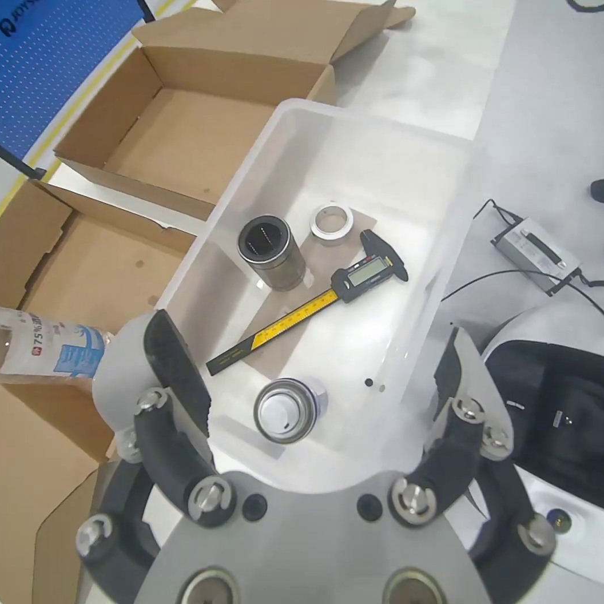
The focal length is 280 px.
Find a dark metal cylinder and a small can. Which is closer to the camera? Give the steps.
Dark metal cylinder: pixel (267, 246), depth ~ 25.7 cm
Small can: pixel (287, 408), depth ~ 19.0 cm
Depths: 19.0 < 25.7
Closer to the camera: small can
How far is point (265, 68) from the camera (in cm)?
33.6
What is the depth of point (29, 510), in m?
0.248
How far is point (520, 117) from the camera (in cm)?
115.1
